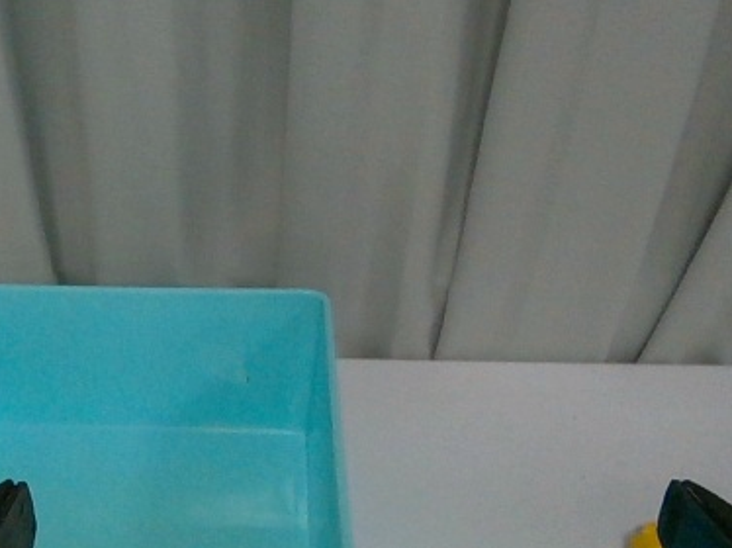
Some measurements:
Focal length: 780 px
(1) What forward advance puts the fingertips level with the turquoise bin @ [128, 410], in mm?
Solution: 327 mm
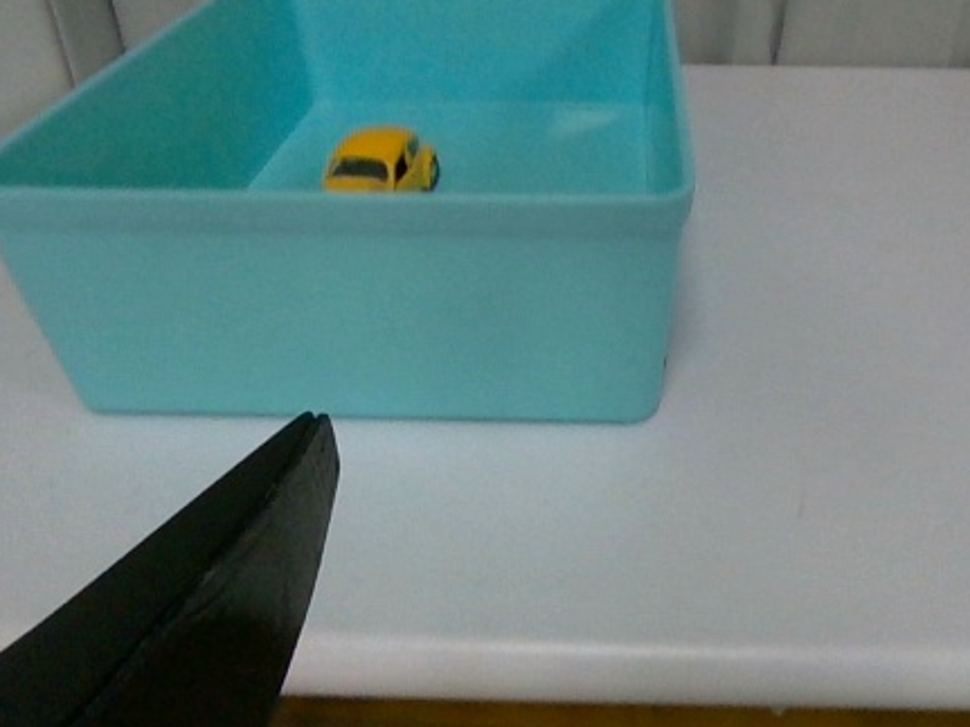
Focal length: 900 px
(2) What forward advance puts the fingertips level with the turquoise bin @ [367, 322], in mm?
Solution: 187 mm
